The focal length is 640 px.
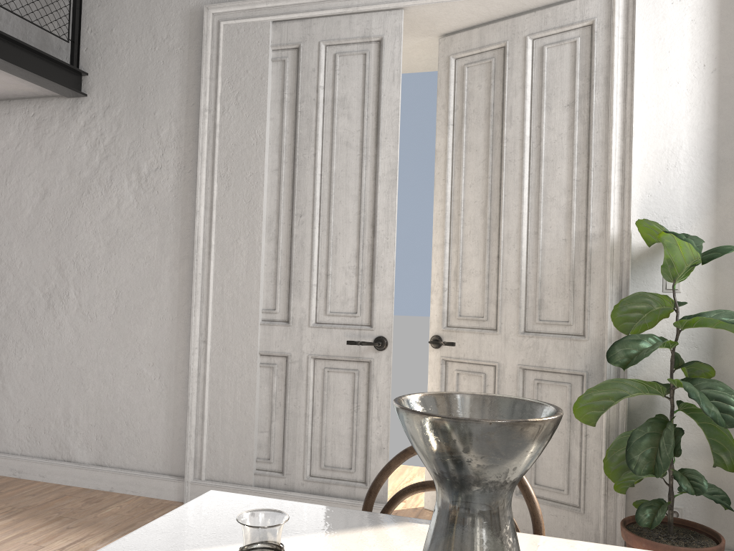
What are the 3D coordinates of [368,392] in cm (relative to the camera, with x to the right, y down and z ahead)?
(1, 61, 348)

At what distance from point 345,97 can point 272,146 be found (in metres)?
0.51

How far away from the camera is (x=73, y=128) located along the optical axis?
13.4 ft

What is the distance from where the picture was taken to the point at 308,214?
11.8 ft

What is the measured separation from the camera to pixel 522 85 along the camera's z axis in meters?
3.45

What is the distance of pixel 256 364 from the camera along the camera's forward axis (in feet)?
11.9

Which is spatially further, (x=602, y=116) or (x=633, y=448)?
(x=602, y=116)

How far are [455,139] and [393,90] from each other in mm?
500

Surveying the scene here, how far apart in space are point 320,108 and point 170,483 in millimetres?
2350

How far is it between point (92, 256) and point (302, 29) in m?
1.90

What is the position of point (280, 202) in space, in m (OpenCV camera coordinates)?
(-0.50, -0.45, 3.66)

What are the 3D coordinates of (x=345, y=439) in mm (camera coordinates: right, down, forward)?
(-117, 874, 3510)

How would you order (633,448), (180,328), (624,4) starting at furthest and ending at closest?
(180,328)
(624,4)
(633,448)

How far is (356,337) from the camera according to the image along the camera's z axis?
349 cm

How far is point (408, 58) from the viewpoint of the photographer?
166 inches

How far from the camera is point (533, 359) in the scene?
11.0 ft

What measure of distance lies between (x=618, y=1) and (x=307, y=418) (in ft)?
8.81

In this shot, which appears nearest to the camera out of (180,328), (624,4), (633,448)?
(633,448)

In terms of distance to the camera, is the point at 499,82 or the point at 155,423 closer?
the point at 499,82

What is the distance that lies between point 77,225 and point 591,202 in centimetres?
308

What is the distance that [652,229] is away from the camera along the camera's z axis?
2.92 meters

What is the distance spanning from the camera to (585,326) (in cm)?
319
